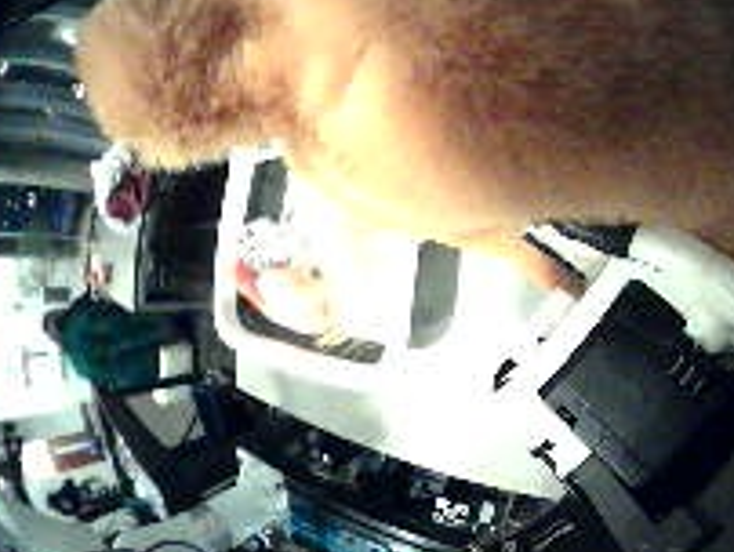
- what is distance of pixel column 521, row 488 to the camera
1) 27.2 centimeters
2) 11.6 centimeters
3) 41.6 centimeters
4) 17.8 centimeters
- 1
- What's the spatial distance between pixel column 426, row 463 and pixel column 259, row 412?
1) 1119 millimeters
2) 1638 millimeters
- 1
